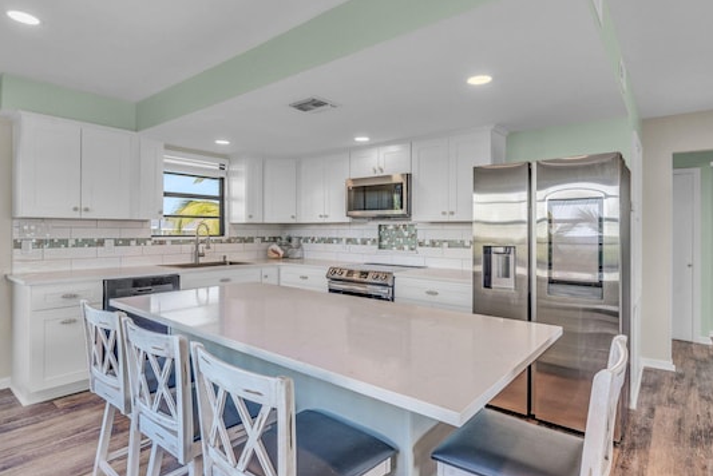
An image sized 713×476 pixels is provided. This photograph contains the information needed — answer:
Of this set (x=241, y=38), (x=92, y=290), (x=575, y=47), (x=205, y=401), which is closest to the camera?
(x=205, y=401)

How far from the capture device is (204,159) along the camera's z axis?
468cm

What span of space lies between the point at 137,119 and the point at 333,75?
2414 mm

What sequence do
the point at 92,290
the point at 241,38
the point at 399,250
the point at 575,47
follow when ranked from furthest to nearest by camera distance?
the point at 399,250 > the point at 92,290 > the point at 241,38 > the point at 575,47

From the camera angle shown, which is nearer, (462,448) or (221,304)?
(462,448)

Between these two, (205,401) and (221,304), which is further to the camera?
(221,304)

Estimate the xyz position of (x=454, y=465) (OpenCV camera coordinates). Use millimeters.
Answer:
(288, 675, 1243)

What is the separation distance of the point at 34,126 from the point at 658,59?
449 centimetres

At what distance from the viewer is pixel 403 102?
2822 mm

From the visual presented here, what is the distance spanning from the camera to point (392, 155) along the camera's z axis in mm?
4101

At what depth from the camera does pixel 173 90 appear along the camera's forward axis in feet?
11.1

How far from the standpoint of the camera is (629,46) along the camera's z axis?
2.60m

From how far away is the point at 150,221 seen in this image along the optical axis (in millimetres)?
4210

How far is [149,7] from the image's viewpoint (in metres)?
2.19

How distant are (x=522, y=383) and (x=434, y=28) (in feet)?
7.43

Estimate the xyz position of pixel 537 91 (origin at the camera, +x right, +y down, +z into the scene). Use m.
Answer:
(1.11, -0.90, 2.59)

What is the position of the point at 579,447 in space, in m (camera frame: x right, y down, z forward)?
(0.69, 0.65, 1.30)

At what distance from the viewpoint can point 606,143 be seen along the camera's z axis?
3.22 metres

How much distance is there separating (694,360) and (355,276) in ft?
11.9

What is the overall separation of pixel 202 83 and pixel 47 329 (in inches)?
83.6

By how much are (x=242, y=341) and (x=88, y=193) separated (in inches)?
113

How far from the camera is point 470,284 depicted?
3248 mm

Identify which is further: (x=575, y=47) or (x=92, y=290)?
(x=92, y=290)
